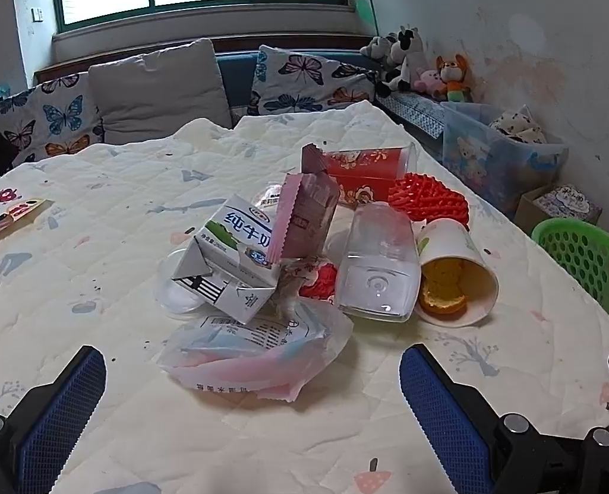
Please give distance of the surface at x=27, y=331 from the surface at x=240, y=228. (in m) Roughly 0.22 metres
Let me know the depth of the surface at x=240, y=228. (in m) Roughly 0.28 metres
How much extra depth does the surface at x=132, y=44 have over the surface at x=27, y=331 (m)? Roughly 1.67 metres
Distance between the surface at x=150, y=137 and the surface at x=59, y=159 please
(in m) Roughly 0.98 metres
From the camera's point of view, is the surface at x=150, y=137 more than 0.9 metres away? Yep
